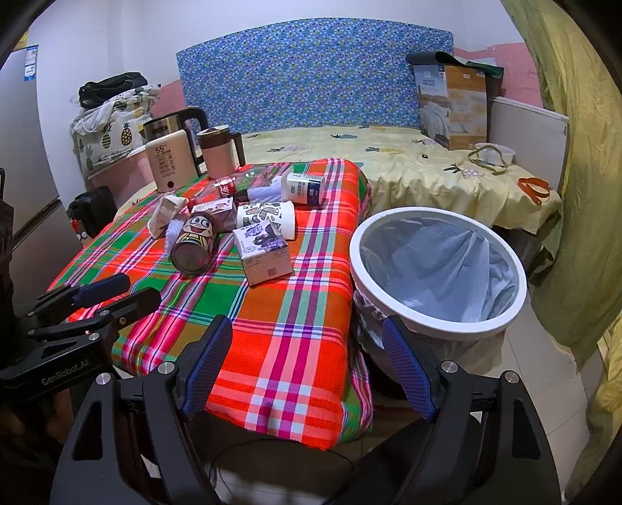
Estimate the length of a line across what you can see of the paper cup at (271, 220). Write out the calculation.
Actual span ≈ 7.7 cm
Edge pixels: (237, 220), (294, 220)
Span in pixels = 294 − 237 = 57 px
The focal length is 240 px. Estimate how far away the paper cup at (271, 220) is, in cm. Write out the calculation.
Depth = focal length × actual span / span in pixels = 240 × 7.7 / 57 = 32.4 cm
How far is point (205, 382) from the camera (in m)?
0.078
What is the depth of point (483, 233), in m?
0.287
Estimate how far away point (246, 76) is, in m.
1.221
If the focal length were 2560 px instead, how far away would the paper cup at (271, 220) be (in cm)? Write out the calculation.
Depth = focal length × actual span / span in pixels = 2560 × 7.7 / 57 = 345.8 cm
